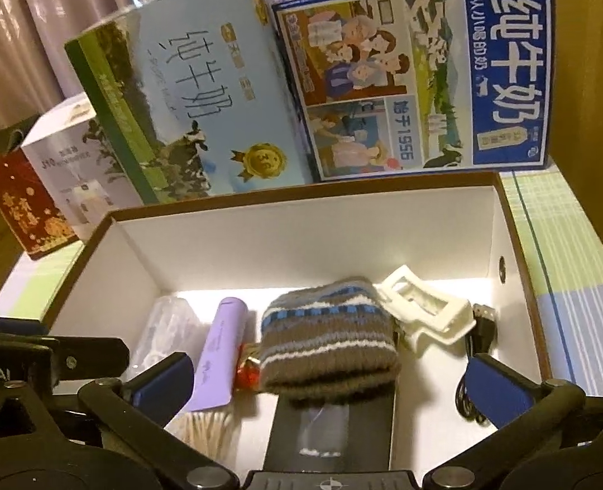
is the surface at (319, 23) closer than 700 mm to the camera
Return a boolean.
True
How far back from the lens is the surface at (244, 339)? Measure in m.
0.368 m
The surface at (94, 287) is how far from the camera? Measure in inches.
13.6 in
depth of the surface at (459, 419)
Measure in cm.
26.8 cm
